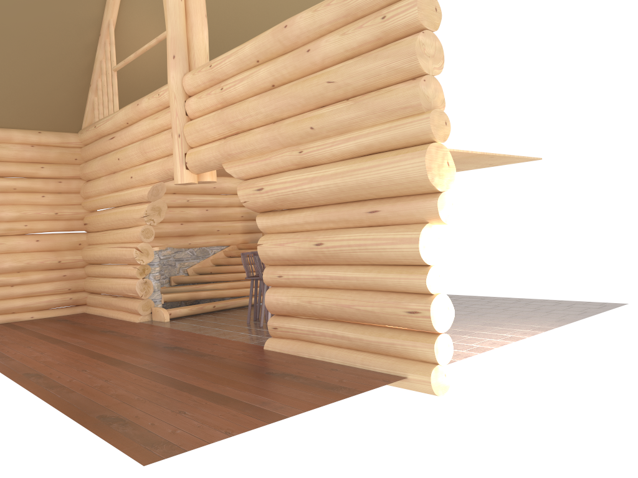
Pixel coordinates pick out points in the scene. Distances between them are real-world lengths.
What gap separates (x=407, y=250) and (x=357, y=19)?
9.38 ft

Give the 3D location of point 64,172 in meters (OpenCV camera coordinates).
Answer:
(-6.09, -1.60, 13.22)

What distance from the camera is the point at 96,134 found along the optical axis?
12678 millimetres

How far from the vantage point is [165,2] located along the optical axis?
9.53 m

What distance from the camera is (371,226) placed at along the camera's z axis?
6.55m

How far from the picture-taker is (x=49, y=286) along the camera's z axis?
13.0 metres

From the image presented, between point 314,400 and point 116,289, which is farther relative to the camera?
point 116,289

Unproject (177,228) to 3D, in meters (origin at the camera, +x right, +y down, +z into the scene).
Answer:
(-3.37, -0.26, 13.15)

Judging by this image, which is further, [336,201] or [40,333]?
[40,333]

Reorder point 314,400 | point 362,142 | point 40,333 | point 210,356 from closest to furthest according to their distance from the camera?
point 314,400, point 362,142, point 210,356, point 40,333

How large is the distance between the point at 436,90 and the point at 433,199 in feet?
3.89

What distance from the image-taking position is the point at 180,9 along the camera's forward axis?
954cm

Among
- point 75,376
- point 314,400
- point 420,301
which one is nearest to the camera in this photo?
point 314,400

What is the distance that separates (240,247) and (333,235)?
7797 millimetres

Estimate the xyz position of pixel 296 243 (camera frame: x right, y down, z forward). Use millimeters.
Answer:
(-300, 53, 7287)

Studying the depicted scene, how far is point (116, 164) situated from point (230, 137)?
4.41 meters

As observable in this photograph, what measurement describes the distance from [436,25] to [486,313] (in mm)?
5592

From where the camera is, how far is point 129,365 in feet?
23.8

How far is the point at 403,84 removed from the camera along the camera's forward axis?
5.92m

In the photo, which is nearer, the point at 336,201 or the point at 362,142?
the point at 362,142

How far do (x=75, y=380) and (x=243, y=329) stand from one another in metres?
3.41

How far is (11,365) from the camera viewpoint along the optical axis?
7739 mm

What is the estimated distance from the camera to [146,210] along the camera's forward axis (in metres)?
11.0
